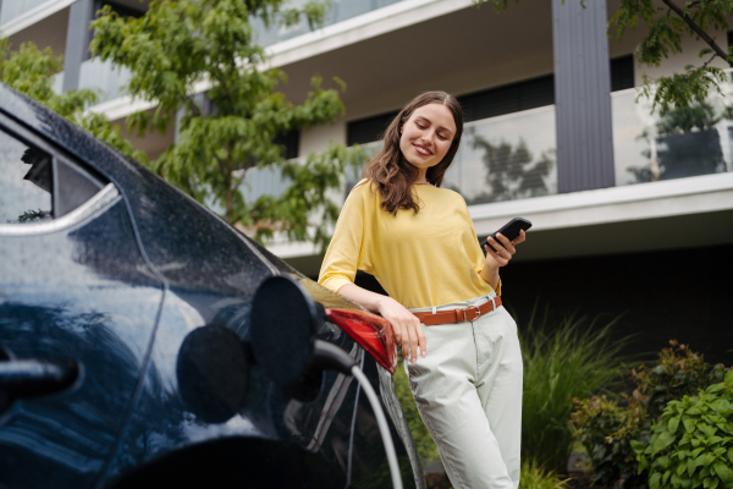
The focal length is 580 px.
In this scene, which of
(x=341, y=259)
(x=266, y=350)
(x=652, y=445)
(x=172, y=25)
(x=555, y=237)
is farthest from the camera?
(x=555, y=237)

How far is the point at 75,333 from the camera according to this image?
78 cm

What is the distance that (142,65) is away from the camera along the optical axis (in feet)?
19.6

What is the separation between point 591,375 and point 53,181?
454 cm

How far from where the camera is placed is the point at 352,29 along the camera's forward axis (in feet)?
30.5

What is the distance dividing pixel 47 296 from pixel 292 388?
36 cm

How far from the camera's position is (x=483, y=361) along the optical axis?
166 cm

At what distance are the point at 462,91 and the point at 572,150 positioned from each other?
3.33 m

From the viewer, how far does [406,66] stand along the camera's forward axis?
1007 centimetres

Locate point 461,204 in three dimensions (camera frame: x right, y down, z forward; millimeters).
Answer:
(303, -127, 1846)

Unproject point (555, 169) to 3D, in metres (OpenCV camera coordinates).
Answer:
(2.49, -0.99, 7.62)

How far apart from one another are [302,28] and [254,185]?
3.02 m

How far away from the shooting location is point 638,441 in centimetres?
337

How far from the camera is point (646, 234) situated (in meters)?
7.53

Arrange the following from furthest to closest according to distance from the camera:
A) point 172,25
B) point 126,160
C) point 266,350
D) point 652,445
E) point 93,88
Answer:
point 93,88 → point 172,25 → point 652,445 → point 126,160 → point 266,350

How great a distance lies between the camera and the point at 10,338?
2.43ft

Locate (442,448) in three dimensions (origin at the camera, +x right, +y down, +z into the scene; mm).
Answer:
(212, 566, 1606)

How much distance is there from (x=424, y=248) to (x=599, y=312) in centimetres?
761

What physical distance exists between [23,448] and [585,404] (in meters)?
3.78

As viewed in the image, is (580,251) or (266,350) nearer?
(266,350)

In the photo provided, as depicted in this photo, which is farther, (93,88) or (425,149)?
(93,88)

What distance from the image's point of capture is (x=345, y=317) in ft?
3.47

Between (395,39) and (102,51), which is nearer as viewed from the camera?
(102,51)
